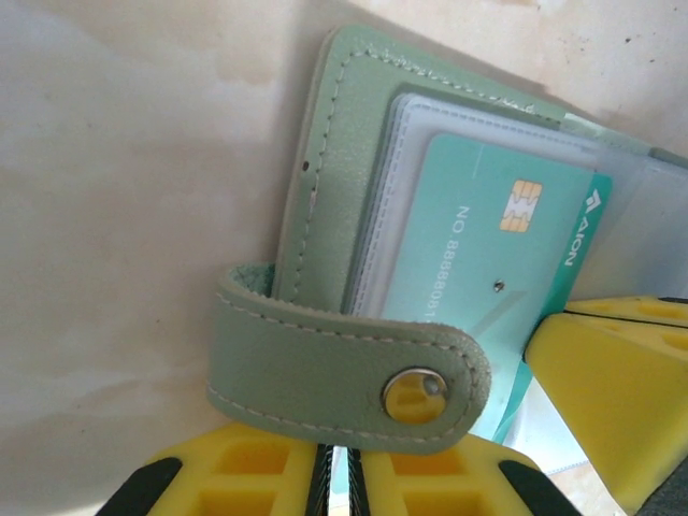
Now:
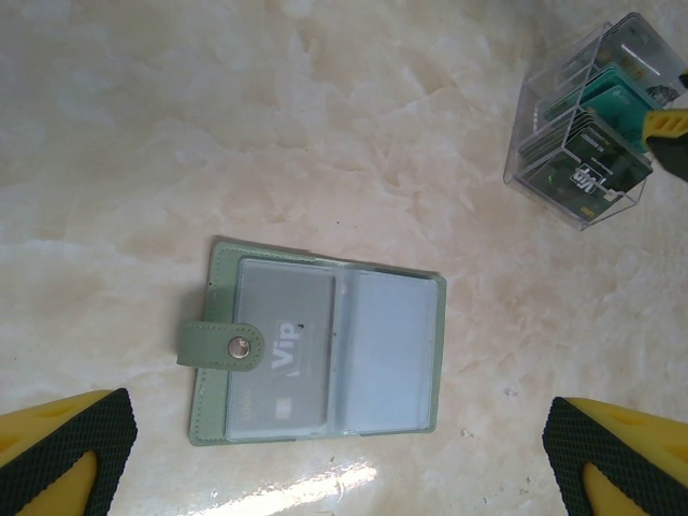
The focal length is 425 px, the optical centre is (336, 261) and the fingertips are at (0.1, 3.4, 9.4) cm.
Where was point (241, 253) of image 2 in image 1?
[401, 73]
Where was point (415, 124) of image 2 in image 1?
out of view
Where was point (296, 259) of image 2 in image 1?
[524, 111]
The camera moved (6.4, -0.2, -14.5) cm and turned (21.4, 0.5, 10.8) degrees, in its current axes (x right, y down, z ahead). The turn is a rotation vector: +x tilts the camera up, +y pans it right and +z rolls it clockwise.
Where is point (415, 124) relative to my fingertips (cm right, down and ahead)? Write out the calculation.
In image 1: out of view, so can't triangulate
Estimated depth ≈ 29.4 cm
Right of the camera = (x − centre x) × depth / focal length = (415 − 336) × 29.4 / 425 = 5.5 cm
Down from the camera = (y − centre y) × depth / focal length = (124 − 261) × 29.4 / 425 = -9.5 cm
From the fingertips = (right, down, depth) − fingertips = (5.5, -9.5, 29.4) − (0.1, 3.4, 9.4) = (5.4, -12.9, 20.0) cm
Between the fingers? no
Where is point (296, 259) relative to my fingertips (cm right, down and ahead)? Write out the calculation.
In image 1: (524, 111)
Lens distortion: small
Without the rotation = (524, 111) rotated by (-21.4, -0.5, -10.8) degrees = (492, 246)
Shift in x = 492 − 296 = 196 px
Pixels from centre = 492 − 336 = 156 px
Depth = (focal length × move right − pixels from centre × move ahead) / shift = (425 × 6.4 − 156 × (-14.5)) / 196 = (2720 − (-2262)) / 196 = 4982 / 196 = 25.4 cm
Right of the camera = (x − centre x) × depth / focal length = (296 − 336) × 25.4 / 425 = -2.4 cm
Down from the camera = (y − centre y) × depth / focal length = (259 − 261) × 25.4 / 425 = -0.1 cm
From the fingertips = (right, down, depth) − fingertips = (-2.4, -0.1, 25.4) − (0.1, 3.4, 9.4) = (-2.5, -3.5, 16.0) cm
Between the fingers? no
